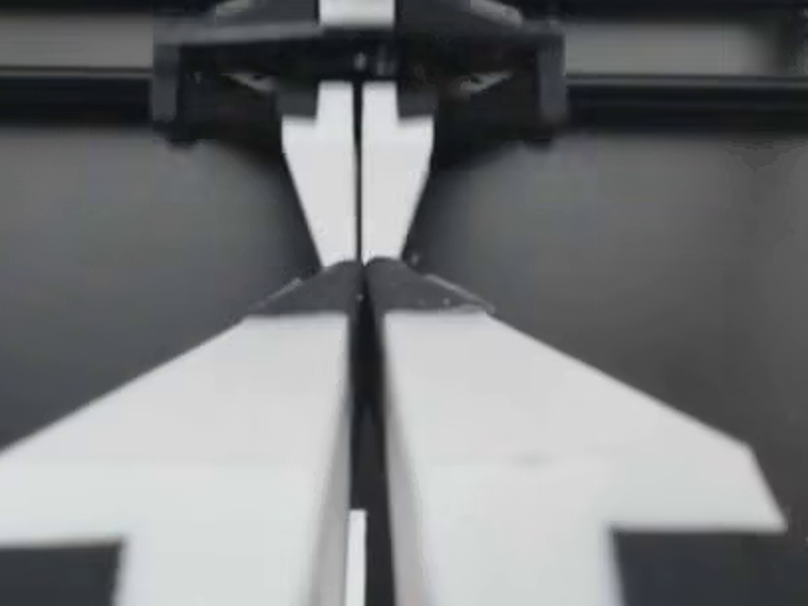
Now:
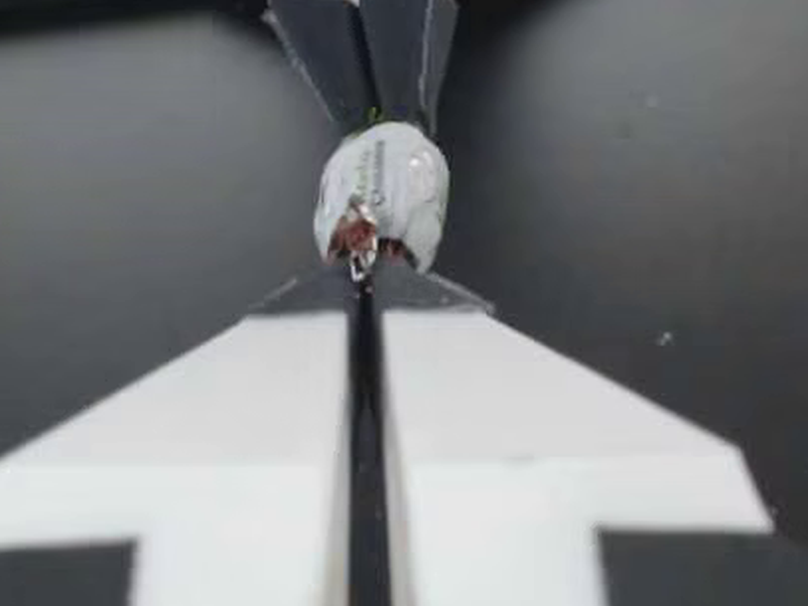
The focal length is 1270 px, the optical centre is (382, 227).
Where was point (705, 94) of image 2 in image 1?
[596, 238]
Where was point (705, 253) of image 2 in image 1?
[581, 349]
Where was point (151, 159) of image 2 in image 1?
[157, 232]
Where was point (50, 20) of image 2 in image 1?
[79, 117]
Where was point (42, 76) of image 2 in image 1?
[71, 158]
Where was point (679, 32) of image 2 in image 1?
[583, 191]
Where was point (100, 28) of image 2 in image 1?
[120, 128]
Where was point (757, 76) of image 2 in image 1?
[637, 230]
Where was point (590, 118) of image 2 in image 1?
[506, 244]
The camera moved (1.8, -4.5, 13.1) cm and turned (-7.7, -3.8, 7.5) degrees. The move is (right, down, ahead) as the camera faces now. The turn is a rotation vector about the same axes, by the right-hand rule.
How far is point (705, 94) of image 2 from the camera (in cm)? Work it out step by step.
Same point in image 1: (596, 238)
Lens distortion: small
Without the rotation = (596, 238) rotated by (7.7, 3.8, -7.5) degrees = (674, 31)
Disparity in y = 31 − 94 = -63 px
Pixels from centre = 31 − 227 = -196 px
Depth = (focal length × move down − pixels from centre × move ahead) / disparity = (1270 × (-4.5) − (-196) × 13.1) / (-63) = (-5715 − (-2567.6)) / (-63) = -3147.4 / (-63) = 50.0 cm
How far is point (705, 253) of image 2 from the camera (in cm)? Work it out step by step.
Same point in image 1: (581, 349)
Lens distortion: small
Without the rotation = (581, 349) rotated by (7.7, 3.8, -7.5) degrees = (671, 146)
Disparity in y = 146 − 253 = -107 px
Pixels from centre = 146 − 227 = -81 px
Depth = (focal length × move down − pixels from centre × move ahead) / disparity = (1270 × (-4.5) − (-81) × 13.1) / (-107) = (-5715 − (-1061.1)) / (-107) = -4653.9 / (-107) = 43.5 cm
